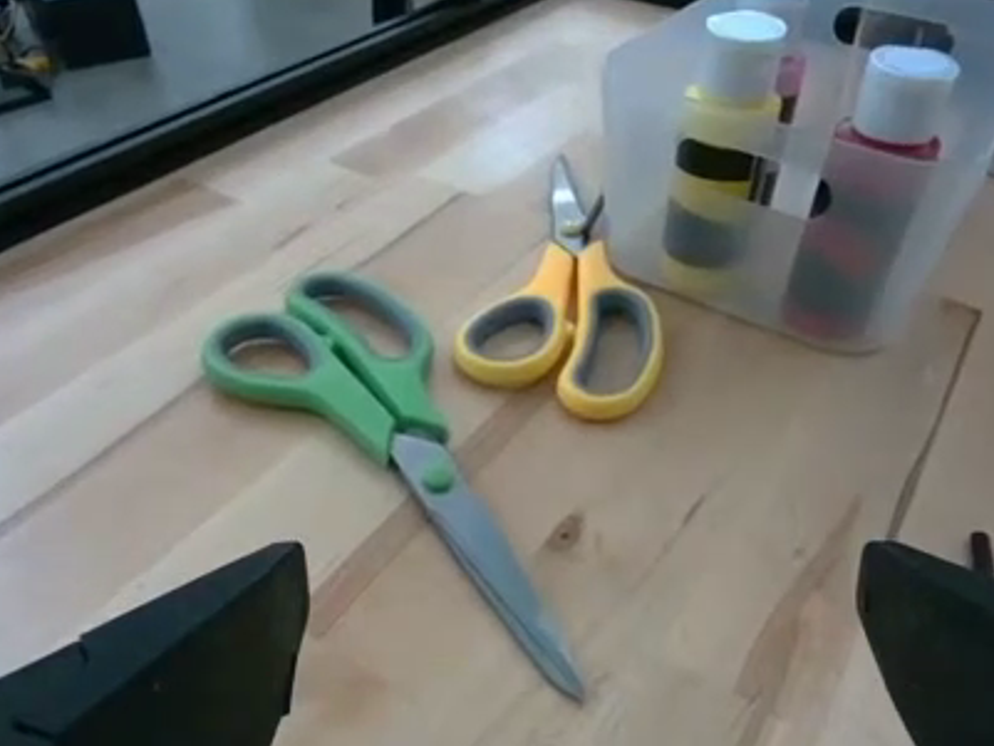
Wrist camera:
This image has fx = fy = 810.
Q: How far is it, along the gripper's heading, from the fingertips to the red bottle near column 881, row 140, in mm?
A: 179 millimetres
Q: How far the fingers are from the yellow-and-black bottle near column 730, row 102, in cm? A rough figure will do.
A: 22 centimetres
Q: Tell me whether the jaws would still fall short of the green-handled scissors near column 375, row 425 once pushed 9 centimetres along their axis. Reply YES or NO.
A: YES
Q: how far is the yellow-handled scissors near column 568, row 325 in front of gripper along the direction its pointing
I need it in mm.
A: 204 millimetres
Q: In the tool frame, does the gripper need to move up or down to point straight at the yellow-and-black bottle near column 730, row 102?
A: Up
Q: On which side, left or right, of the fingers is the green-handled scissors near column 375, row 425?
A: Left
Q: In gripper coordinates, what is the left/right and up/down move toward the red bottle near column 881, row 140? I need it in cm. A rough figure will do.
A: Right by 11 centimetres / up by 6 centimetres
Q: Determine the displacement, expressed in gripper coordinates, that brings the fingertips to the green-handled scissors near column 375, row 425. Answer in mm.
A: Left by 57 millimetres / down by 33 millimetres / forward by 154 millimetres
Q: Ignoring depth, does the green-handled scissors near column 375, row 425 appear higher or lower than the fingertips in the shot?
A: Higher
